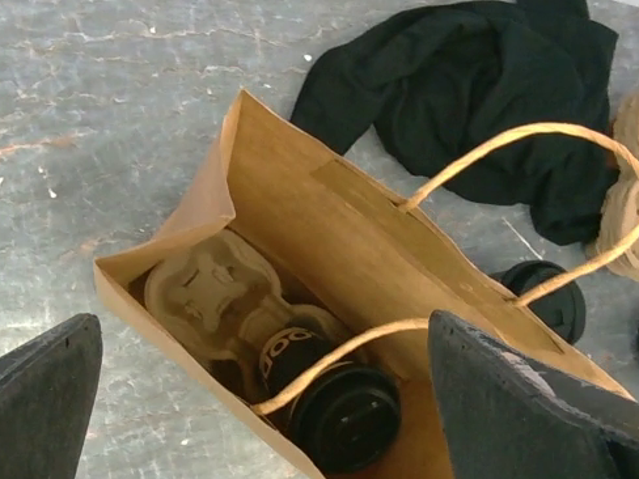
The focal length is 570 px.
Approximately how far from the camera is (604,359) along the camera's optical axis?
2.203ft

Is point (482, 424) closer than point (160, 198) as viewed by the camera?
Yes

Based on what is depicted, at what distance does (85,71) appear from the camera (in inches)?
20.37

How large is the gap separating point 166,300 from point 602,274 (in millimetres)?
501

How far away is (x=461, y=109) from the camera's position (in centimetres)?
58.1

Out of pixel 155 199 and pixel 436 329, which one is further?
pixel 155 199

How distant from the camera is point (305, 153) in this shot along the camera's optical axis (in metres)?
0.274

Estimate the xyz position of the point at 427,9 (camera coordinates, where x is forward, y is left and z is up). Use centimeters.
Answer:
(60.9, -11.1, 24.0)

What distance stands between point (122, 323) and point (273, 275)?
14.5 centimetres

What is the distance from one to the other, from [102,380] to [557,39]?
582 millimetres

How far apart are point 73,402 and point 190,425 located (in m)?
0.418

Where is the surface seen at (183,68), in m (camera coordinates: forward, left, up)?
(0.548, 0.133, 0.167)

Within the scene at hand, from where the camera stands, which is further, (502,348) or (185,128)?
(185,128)

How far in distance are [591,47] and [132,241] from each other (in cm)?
52.5

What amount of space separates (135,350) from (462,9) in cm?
47.2

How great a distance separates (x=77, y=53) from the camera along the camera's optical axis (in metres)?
0.517

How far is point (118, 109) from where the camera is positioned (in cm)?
52.3

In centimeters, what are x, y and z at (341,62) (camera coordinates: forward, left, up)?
(56.8, -2.0, 17.5)

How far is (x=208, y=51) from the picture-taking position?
55.9 centimetres

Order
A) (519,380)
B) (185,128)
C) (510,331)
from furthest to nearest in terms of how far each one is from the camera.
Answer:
(185,128) → (510,331) → (519,380)

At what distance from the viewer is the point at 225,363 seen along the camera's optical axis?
1.622 ft

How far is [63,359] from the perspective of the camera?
116mm

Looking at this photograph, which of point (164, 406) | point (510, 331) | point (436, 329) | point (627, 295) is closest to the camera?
point (436, 329)
